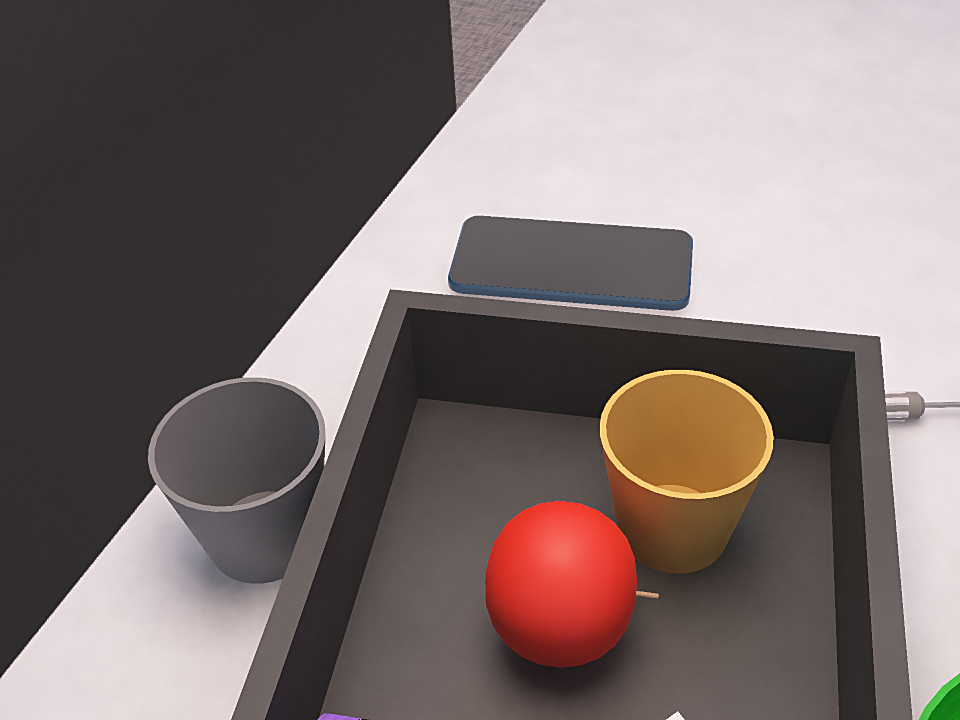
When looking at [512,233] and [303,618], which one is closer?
[303,618]

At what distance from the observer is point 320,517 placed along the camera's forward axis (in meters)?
0.51

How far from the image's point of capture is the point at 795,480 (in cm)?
60.3

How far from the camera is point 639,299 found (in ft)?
2.31

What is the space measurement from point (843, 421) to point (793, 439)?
46 millimetres

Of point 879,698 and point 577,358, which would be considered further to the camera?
point 577,358

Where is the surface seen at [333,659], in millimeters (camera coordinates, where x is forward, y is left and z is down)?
(532, 69, 142)

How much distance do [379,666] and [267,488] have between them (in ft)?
0.42

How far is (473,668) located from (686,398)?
0.17 m

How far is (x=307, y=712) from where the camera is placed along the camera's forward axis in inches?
19.61

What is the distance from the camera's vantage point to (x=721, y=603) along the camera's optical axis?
0.55m

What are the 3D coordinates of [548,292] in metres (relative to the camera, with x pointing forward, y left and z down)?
(0.712, -0.043, -0.043)

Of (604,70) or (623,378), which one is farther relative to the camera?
(604,70)

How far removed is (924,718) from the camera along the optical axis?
1.511 feet

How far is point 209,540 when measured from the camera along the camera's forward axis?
54.1 centimetres

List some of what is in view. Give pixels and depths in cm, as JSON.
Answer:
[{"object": "cup", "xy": [239, 466], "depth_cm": 59.8}]

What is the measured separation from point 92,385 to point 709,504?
639 millimetres

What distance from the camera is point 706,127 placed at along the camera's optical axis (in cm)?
84.7
